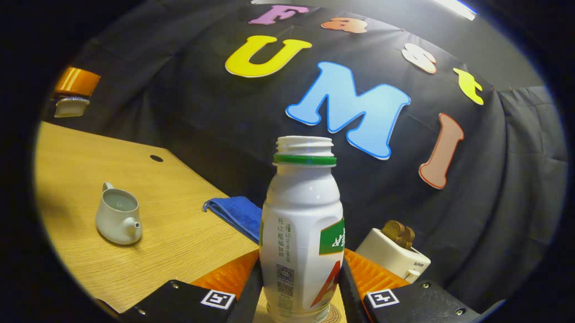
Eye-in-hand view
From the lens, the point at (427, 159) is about 0.450 meters away.
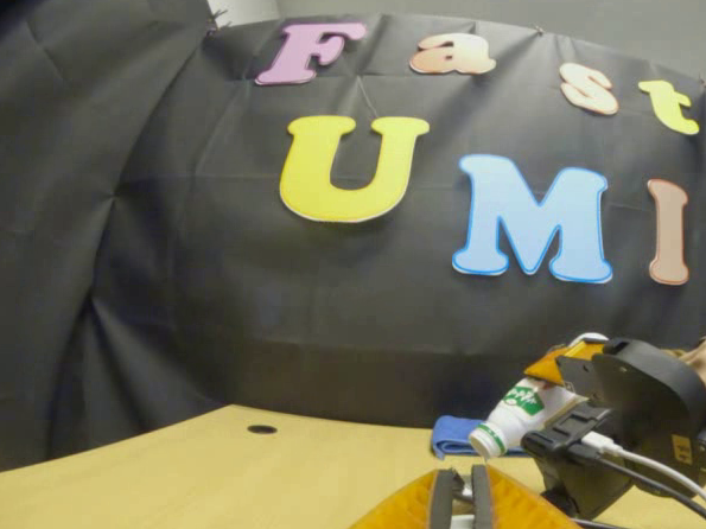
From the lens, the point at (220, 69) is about 1.088 meters away.
